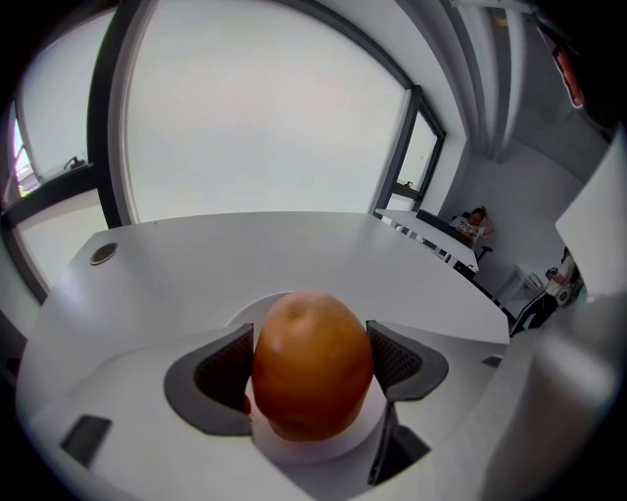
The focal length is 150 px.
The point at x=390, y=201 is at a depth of 1.270 metres.
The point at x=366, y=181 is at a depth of 1.030 metres.
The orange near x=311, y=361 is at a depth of 0.069 metres.
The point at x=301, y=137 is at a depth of 0.615 metres.
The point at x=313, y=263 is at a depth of 0.289 metres.
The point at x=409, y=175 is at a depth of 1.229 metres.
